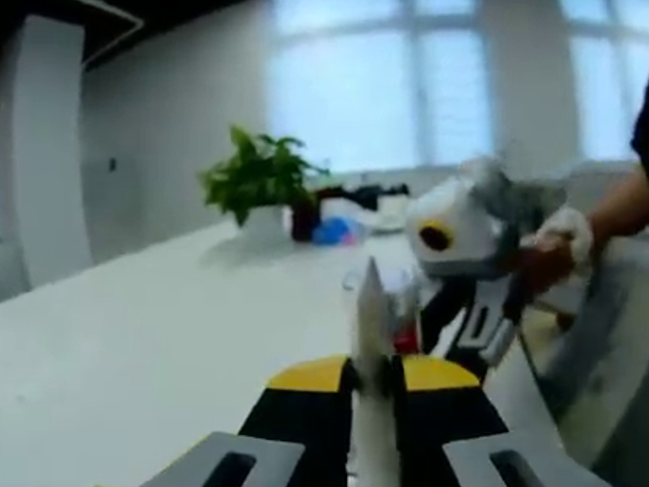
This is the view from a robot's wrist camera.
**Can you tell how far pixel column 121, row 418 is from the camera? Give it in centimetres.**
Approximately 27.6cm

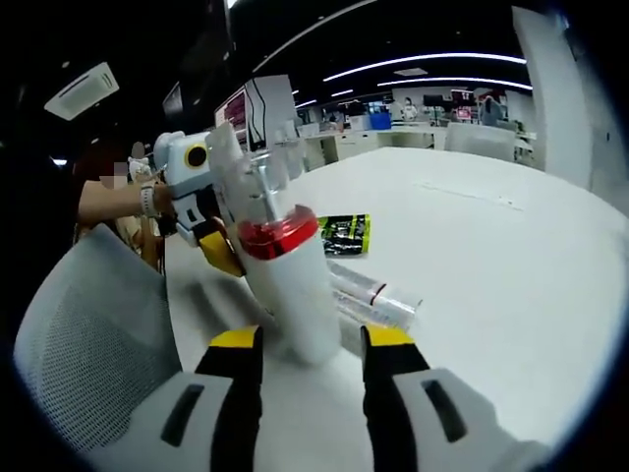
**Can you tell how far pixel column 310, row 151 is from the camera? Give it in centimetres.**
Approximately 355.9cm

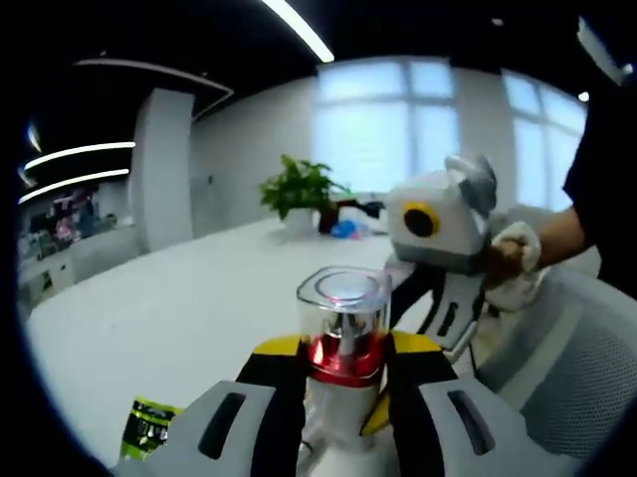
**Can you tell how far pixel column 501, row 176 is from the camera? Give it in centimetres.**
Approximately 165.5cm

